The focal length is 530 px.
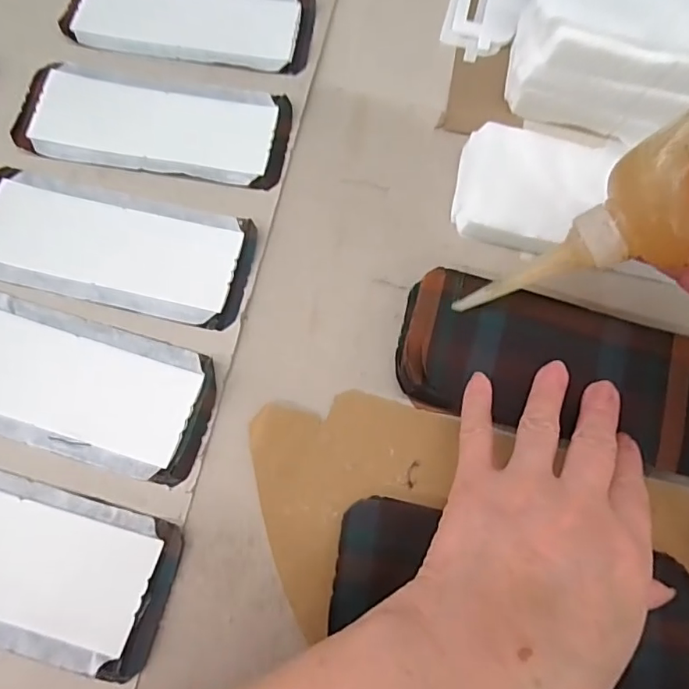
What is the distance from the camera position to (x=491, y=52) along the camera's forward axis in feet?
1.22

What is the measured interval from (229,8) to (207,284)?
0.21 meters

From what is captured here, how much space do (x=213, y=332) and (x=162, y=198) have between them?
0.307 feet

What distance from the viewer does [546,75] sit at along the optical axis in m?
0.33

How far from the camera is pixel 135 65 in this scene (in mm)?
351

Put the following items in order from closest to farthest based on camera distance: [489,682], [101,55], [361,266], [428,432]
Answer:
[489,682] → [428,432] → [361,266] → [101,55]

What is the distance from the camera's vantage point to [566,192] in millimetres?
329

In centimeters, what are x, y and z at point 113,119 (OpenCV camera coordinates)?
(-14.9, -14.4, 33.5)

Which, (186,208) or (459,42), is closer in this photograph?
(186,208)

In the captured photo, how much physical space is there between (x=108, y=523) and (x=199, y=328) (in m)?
0.11

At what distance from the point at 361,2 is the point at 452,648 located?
40.3 cm

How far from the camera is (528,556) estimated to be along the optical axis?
0.19 m

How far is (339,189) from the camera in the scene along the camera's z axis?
1.089 feet

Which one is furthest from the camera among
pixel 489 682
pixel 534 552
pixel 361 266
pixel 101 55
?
pixel 101 55

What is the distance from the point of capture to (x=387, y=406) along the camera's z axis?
292 millimetres

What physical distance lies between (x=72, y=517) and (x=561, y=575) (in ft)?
0.72

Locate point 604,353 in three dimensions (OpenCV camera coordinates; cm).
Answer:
(13.9, 0.5, 28.8)

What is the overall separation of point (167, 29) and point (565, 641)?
0.41 meters

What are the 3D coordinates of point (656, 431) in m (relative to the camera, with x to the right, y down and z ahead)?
(0.161, 0.045, 0.278)

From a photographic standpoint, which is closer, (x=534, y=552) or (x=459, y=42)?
(x=534, y=552)

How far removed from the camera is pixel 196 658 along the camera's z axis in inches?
9.76

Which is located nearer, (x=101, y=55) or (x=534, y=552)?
(x=534, y=552)

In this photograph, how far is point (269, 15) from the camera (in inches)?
14.45
